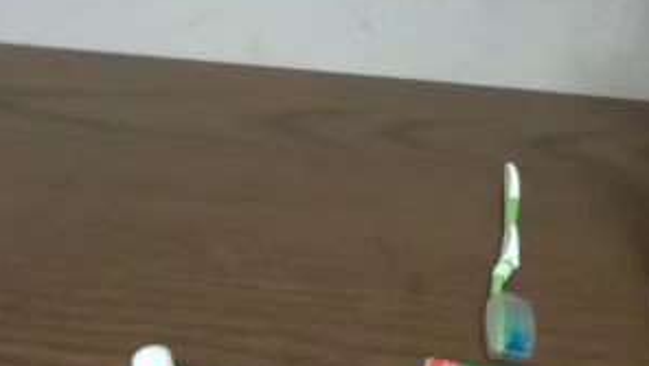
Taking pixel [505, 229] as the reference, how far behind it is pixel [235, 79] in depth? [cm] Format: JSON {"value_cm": 17.9}
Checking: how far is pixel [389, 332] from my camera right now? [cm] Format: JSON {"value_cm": 35.2}
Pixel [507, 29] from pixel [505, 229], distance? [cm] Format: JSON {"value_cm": 23.2}
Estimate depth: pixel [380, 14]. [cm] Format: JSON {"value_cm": 59.2}
